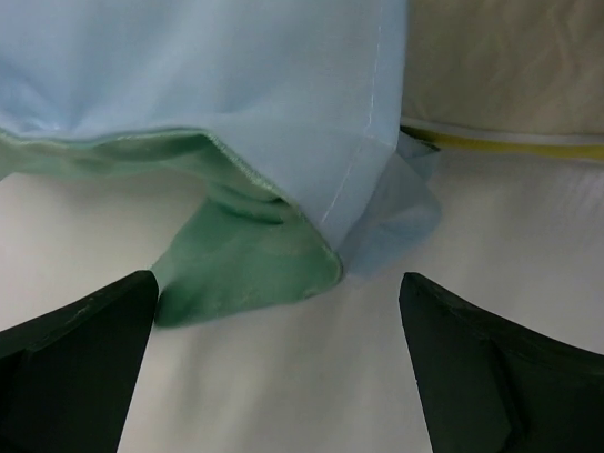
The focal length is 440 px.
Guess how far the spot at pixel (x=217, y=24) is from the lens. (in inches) 4.3
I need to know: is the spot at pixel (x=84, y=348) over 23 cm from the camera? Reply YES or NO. NO
